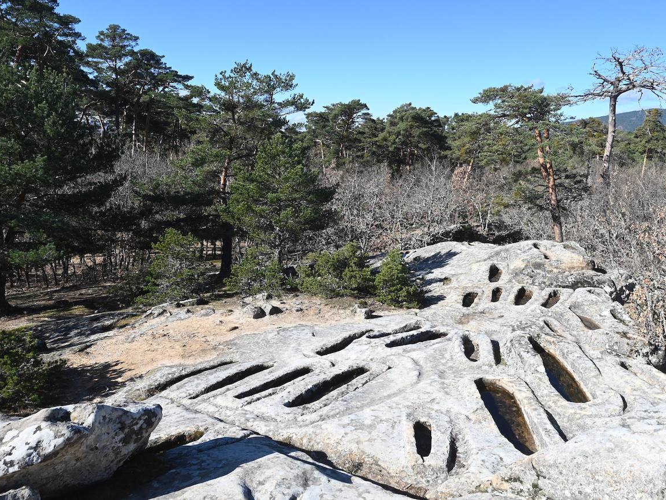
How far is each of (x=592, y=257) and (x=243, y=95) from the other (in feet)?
61.4

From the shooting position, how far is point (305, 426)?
8.12 m

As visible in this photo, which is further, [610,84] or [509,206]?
[509,206]

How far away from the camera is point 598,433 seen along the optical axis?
530cm

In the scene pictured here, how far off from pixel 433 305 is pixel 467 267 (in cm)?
386

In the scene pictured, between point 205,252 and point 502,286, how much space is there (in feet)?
91.9

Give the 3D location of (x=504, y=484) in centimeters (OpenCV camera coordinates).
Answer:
(227, 309, 533)

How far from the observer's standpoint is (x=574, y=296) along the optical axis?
1534 centimetres

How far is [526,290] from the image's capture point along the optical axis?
16.8 m

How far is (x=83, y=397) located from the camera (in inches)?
437

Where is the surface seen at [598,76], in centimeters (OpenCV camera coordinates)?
(1481, -965, 2244)

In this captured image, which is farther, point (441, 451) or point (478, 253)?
point (478, 253)

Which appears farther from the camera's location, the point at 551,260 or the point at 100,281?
the point at 100,281

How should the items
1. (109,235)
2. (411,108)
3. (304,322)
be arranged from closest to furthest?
(304,322) < (109,235) < (411,108)

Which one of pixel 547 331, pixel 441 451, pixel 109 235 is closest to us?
pixel 441 451

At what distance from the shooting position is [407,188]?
3288 centimetres

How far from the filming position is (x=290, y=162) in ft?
61.8

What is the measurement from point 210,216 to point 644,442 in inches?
818

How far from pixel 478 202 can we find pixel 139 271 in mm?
23514

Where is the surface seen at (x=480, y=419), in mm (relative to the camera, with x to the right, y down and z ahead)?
(2945, 3387, 8059)

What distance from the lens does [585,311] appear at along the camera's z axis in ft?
47.1

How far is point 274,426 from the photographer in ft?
27.2

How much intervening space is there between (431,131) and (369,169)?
8025mm
